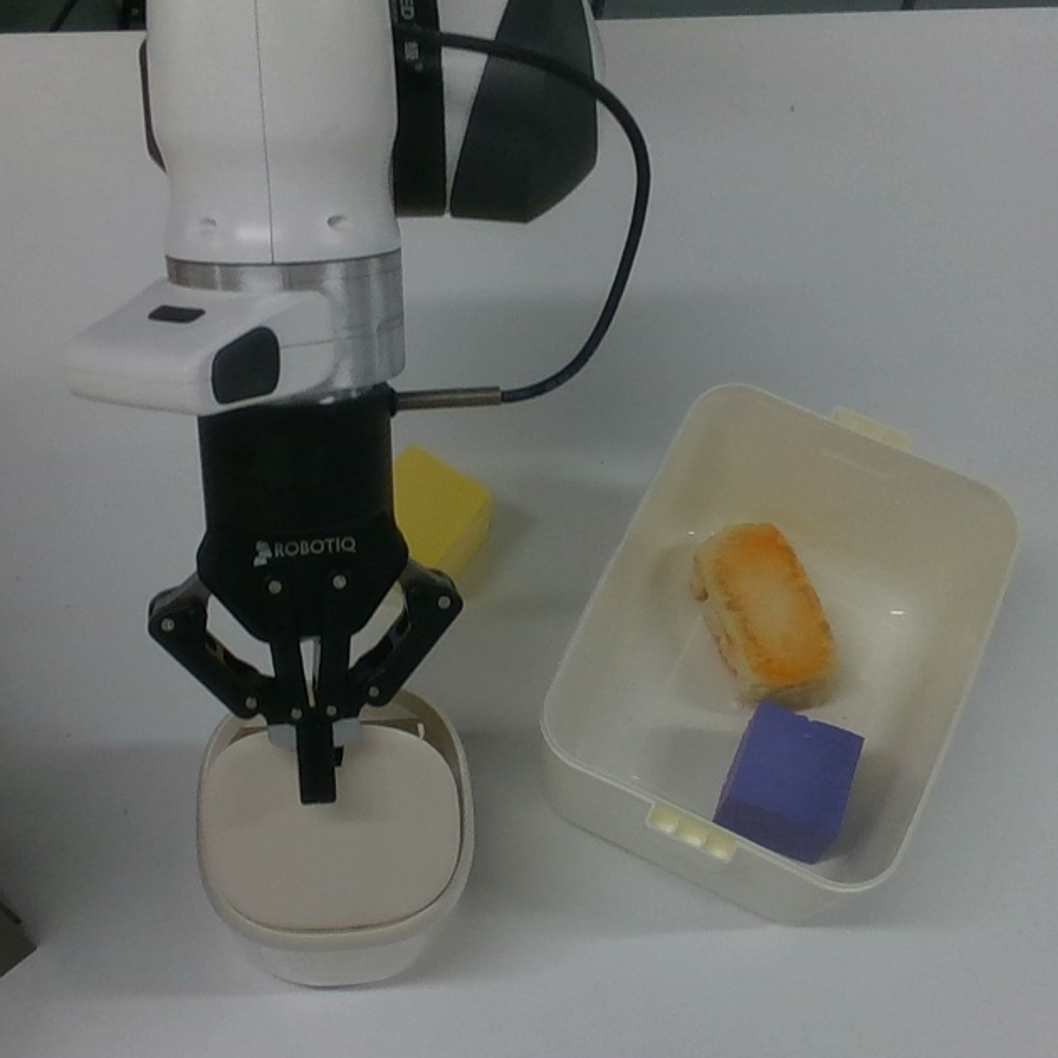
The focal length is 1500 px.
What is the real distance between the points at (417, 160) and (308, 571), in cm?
17.1
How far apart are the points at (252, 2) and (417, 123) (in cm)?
10.7
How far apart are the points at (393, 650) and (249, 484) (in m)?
0.097
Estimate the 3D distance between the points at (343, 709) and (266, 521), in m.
0.095
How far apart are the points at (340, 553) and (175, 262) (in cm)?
12.9
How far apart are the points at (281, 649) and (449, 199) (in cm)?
20.0
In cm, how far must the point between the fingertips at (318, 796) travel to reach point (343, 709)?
4.7
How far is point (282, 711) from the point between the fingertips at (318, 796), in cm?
4.9
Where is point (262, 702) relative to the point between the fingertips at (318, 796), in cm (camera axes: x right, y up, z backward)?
-2.0, 4.2, 3.0
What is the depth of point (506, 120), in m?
0.588
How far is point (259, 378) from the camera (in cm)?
51.6
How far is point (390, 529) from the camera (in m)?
0.595
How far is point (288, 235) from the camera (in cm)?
51.9
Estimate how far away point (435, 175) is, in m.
0.607
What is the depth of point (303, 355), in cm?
52.6
